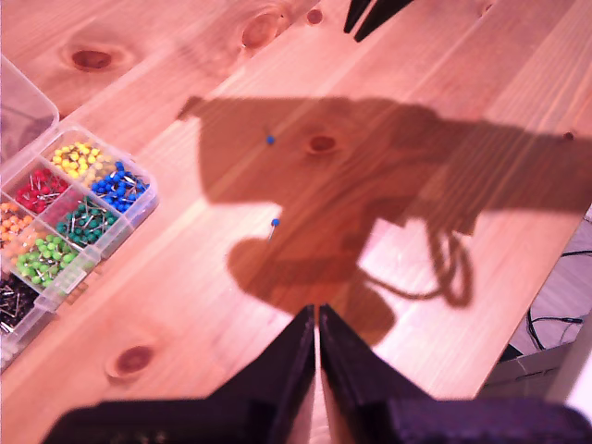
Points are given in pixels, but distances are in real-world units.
Prompt: For the log: distance between the spot at pixel (476, 294) and the spot at pixel (406, 240)?
Response: About 4.8 centimeters

Prompt: At what distance from the camera does the spot at pixel (406, 240) appear?
Response: About 23.9 centimeters

Prompt: How far off is the spot at pixel (177, 274) from whoever took this picture?
Response: About 21.9 centimeters

Prompt: Which is at less depth: the spot at pixel (435, 298) or the spot at pixel (60, 372)?
Response: The spot at pixel (60, 372)

